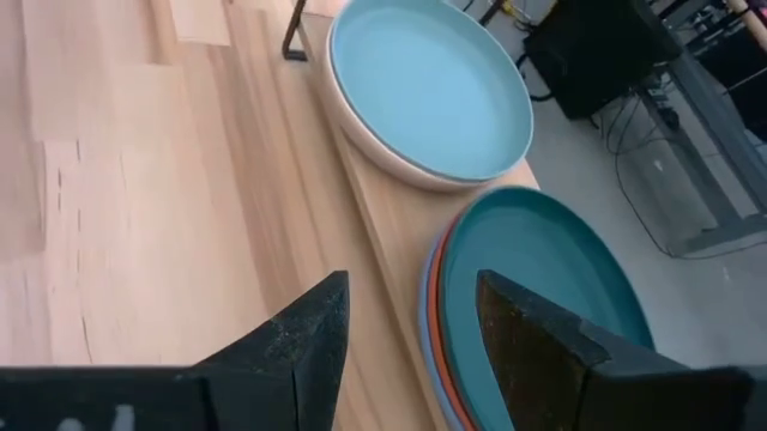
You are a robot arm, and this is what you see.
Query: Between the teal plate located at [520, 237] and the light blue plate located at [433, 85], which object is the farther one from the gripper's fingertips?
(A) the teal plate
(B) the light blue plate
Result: B
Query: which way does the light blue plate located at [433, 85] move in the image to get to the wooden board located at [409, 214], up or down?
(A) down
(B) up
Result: A
